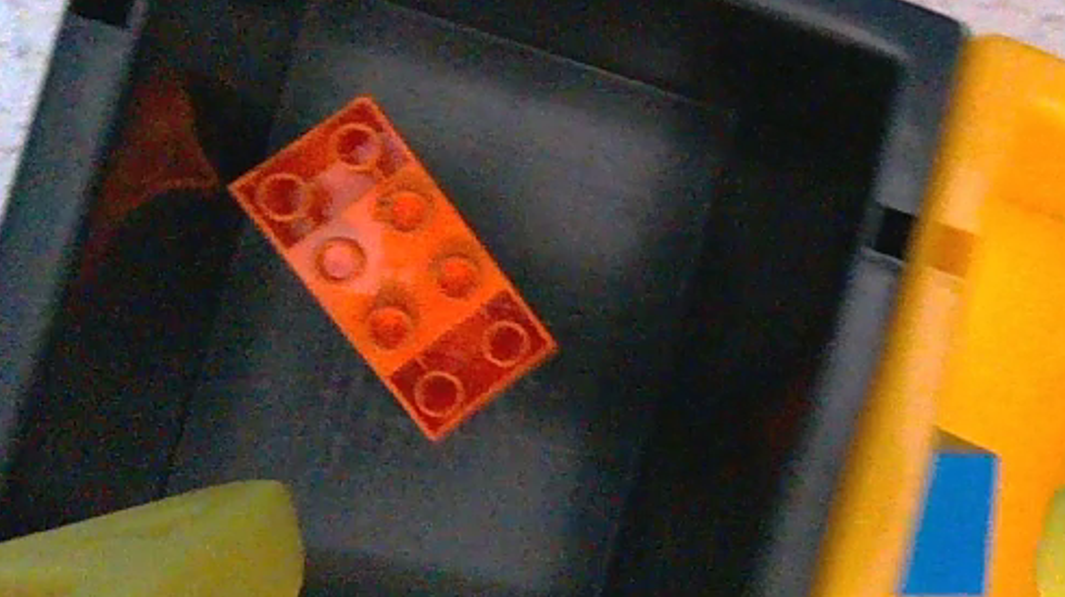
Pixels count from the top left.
Which horizontal direction in the frame leads the orange lego seen at (394, 268) to the blue lego seen at (950, 524)?
A) right
B) left
A
From the blue lego seen at (950, 524), is the orange lego seen at (394, 268) down or up in the frame?
A) up
B) down
A
At a 60 mm opening, is the orange lego seen at (394, 268) narrow enough for the gripper fingers?
A) No
B) Yes
B
